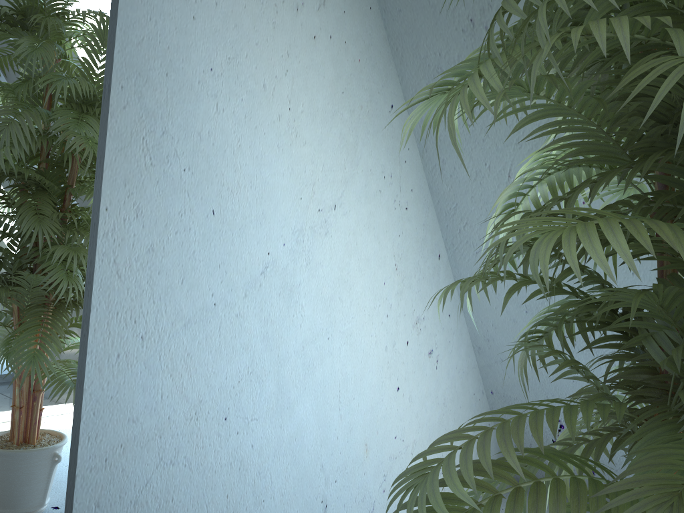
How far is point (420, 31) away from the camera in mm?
1882

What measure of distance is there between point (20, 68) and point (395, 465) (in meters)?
1.69

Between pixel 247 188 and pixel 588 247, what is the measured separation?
1.10 m

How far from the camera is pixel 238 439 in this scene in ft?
5.03

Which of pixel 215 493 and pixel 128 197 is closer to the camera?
pixel 128 197

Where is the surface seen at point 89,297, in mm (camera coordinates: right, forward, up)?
(-517, 1215, -84)

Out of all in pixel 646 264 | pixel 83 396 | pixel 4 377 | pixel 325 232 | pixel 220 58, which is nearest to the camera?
pixel 4 377

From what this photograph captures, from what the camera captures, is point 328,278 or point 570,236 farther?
point 328,278

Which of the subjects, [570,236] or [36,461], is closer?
[570,236]

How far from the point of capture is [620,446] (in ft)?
2.48

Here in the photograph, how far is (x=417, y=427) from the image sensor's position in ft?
7.29

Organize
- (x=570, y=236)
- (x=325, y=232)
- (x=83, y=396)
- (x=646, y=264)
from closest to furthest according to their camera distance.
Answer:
(x=570, y=236)
(x=83, y=396)
(x=325, y=232)
(x=646, y=264)

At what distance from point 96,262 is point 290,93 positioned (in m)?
0.71

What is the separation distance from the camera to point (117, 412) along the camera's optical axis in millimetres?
1265

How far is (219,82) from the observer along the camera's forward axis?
4.71 feet

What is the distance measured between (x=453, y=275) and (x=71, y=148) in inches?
62.2

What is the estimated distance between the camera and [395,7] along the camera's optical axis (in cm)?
189

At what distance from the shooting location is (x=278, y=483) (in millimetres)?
1655

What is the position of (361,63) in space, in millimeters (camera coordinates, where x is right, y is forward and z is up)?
(60, 1859, 605)

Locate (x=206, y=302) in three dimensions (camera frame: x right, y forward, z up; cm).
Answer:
(-33, 144, -11)

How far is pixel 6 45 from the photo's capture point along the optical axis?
108 centimetres

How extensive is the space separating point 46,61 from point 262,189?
23.2 inches

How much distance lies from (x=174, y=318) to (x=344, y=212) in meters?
0.67
